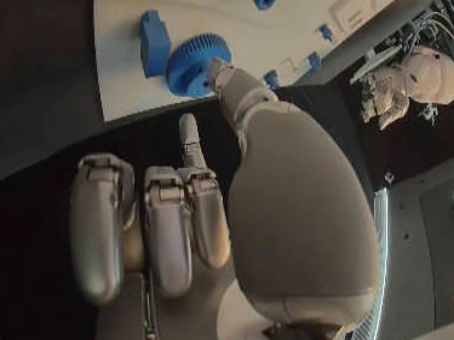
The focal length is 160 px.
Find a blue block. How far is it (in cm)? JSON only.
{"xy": [155, 42], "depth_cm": 7.1}
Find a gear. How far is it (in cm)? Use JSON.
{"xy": [194, 64], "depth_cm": 11.7}
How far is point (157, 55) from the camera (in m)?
0.074
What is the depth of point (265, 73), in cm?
24.2
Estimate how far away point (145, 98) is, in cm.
14.4
